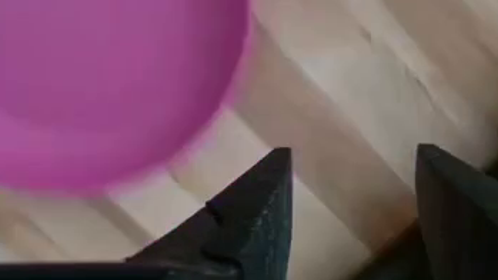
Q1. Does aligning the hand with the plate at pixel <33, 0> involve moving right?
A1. no

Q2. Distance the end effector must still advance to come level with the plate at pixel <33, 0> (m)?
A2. 0.138 metres

